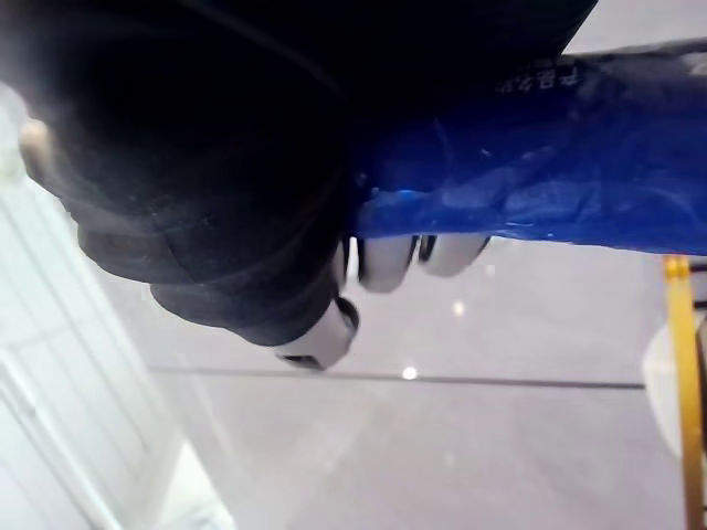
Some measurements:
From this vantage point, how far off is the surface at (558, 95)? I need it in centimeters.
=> About 6.9 centimeters.
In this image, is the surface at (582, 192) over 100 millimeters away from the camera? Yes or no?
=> No.
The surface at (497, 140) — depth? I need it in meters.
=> About 0.073 meters.
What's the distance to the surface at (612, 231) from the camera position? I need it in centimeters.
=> About 7.3 centimeters.
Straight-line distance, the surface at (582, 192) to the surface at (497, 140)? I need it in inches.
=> About 0.8 inches.
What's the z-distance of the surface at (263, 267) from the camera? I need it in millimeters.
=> About 69 millimeters.
